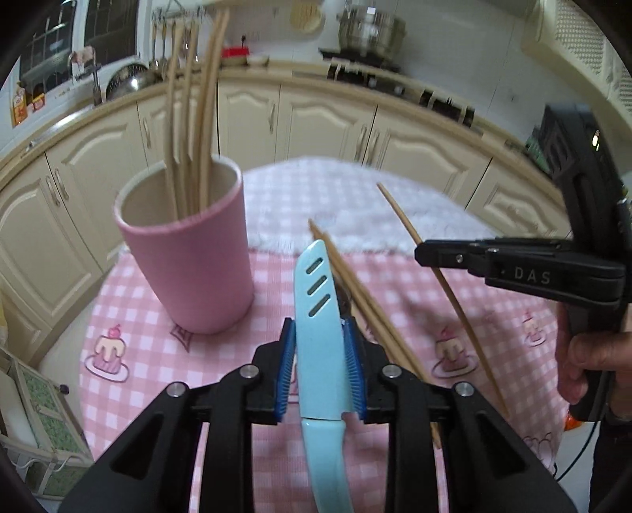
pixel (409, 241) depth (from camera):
0.273 metres.
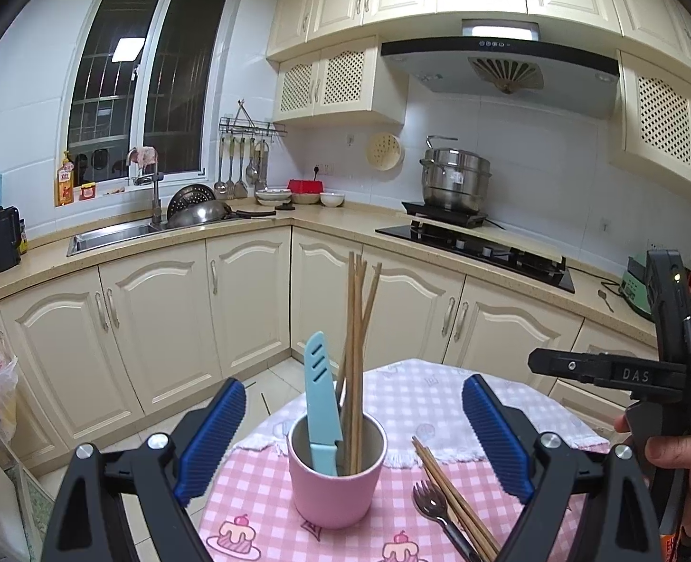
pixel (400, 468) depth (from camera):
0.287 metres.
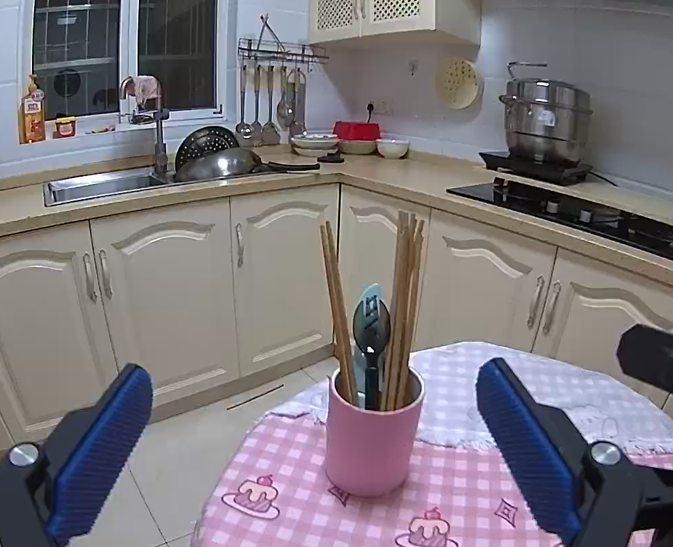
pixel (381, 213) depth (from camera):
1.359 metres.
